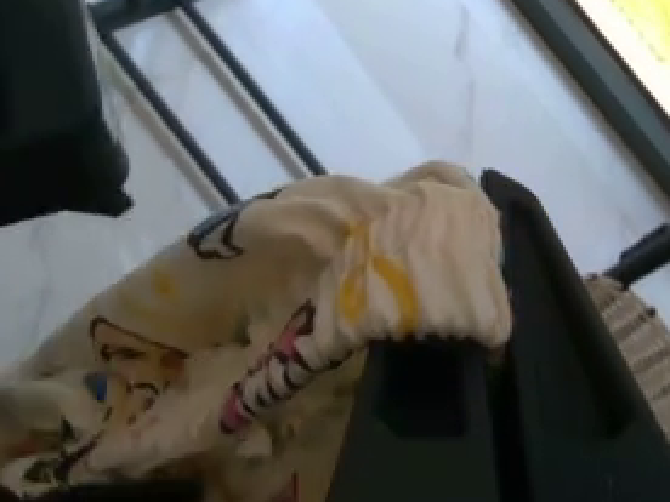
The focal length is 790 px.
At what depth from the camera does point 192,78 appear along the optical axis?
1.154 metres

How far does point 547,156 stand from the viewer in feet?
4.329

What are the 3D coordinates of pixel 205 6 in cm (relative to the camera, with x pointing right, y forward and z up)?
(-19.5, 120.2, 37.6)

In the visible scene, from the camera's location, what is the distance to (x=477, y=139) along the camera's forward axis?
1.283 metres

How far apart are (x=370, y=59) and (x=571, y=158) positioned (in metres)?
0.392

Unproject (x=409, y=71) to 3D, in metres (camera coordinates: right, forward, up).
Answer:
(0.126, 1.290, 0.301)

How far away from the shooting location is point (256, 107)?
3.831 feet

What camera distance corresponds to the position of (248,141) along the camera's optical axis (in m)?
1.145

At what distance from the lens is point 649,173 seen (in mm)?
1372

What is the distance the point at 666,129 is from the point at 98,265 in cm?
97.2

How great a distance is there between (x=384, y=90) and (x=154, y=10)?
371 millimetres

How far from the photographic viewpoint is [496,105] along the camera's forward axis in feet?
4.336

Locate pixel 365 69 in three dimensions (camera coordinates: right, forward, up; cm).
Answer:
(5.2, 126.2, 29.7)

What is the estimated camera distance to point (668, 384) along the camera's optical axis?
2.527ft

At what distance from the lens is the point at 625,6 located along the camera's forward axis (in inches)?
50.01
